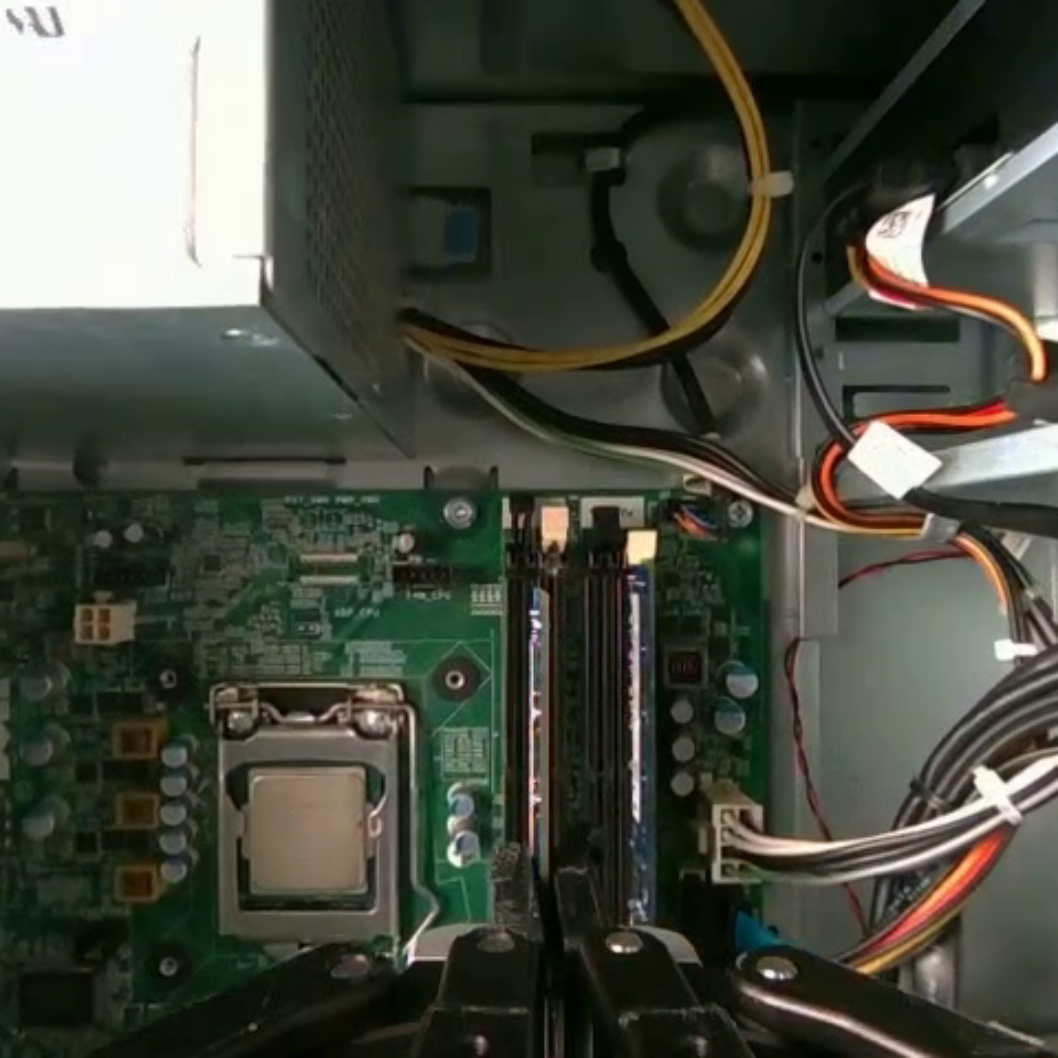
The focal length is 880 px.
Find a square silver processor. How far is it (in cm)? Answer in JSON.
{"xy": [307, 814], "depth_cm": 22.1}
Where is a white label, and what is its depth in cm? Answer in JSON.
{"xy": [884, 457], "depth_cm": 16.1}
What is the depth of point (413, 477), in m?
0.236
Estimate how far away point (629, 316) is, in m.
0.237
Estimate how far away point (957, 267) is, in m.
0.183
